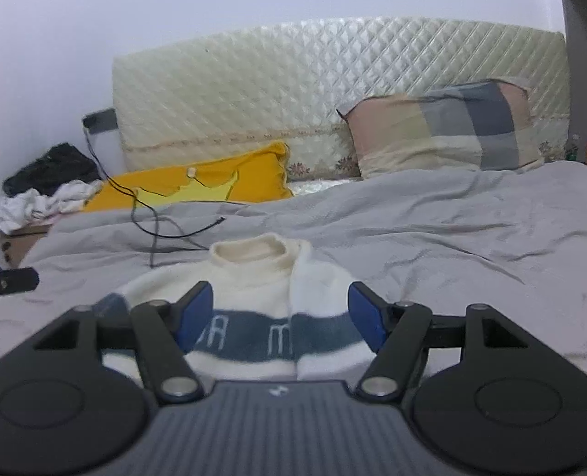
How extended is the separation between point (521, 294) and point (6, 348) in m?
0.867

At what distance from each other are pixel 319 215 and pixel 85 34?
1.174 m

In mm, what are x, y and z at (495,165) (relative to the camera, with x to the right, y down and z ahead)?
(618, -207, 895)

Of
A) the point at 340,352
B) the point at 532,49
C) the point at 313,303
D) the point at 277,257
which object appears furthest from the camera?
the point at 532,49

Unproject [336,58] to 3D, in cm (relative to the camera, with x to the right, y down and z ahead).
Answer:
(14.3, -57.3, 98.3)

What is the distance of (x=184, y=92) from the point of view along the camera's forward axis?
3.404 feet

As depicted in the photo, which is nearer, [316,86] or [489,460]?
[489,460]

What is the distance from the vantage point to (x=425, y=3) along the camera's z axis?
92.4 centimetres

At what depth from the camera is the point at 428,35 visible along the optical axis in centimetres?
91.1

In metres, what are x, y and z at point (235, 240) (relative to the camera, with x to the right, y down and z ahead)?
(-0.114, 0.006, 0.665)

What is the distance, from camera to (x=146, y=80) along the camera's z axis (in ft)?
3.362

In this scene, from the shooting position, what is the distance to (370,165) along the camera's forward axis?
3.029ft

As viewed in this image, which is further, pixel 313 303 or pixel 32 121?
pixel 32 121

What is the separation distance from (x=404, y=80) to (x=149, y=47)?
907 mm

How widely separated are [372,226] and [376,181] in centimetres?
15.7

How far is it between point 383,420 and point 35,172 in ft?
4.626

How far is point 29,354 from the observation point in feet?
0.182

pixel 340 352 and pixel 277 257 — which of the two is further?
pixel 277 257

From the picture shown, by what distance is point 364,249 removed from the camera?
0.628 m

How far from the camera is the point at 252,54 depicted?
0.986 meters

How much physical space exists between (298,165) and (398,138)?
353mm

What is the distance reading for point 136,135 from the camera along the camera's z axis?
1.099 metres

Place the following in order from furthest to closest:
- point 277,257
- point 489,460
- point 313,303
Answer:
1. point 277,257
2. point 313,303
3. point 489,460
